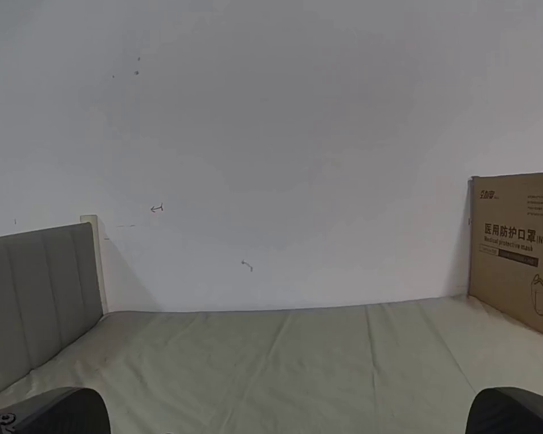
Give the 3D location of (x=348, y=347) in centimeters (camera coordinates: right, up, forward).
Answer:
(21.0, -35.6, 81.6)

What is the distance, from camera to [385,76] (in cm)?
115.3

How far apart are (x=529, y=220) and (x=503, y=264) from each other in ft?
0.683

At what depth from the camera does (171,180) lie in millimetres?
1180

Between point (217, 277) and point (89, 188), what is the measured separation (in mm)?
634

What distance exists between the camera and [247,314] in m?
1.116

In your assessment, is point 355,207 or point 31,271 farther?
point 355,207

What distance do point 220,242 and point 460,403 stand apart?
93.6 centimetres

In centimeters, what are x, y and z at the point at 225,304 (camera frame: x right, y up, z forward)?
(-17.9, -33.5, 120.3)

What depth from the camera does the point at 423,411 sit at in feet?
1.635

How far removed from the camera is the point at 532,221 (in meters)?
0.817

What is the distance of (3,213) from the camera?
1174 millimetres

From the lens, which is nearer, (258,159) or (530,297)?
(530,297)

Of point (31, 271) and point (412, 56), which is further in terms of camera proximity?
point (412, 56)

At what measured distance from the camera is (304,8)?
1.136 meters

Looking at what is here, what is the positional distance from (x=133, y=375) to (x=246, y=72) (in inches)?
42.36

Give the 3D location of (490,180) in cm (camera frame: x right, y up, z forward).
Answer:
(83.8, 15.1, 105.3)

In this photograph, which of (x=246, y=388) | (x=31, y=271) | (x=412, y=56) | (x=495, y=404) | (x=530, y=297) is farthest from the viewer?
(x=412, y=56)

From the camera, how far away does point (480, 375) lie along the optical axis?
0.581 m

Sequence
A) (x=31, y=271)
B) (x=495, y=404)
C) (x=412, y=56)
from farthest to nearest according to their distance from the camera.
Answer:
(x=412, y=56), (x=31, y=271), (x=495, y=404)

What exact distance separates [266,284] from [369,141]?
2.198 feet

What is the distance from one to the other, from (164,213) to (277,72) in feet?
2.249

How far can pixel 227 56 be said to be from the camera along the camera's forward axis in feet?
3.777
